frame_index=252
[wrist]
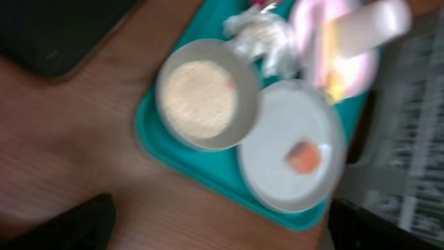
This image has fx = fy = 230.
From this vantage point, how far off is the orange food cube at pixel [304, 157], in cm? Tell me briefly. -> About 31.5 cm.
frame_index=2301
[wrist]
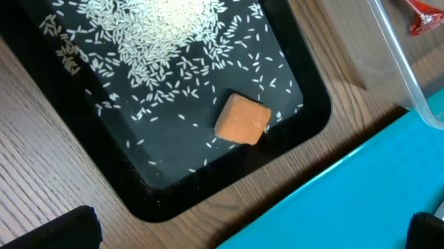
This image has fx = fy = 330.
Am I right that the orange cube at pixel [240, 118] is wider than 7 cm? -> No.
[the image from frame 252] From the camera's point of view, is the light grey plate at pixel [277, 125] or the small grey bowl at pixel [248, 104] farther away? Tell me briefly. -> The light grey plate is the farther one.
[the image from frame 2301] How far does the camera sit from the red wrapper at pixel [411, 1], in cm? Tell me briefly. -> That's 29.2 cm.
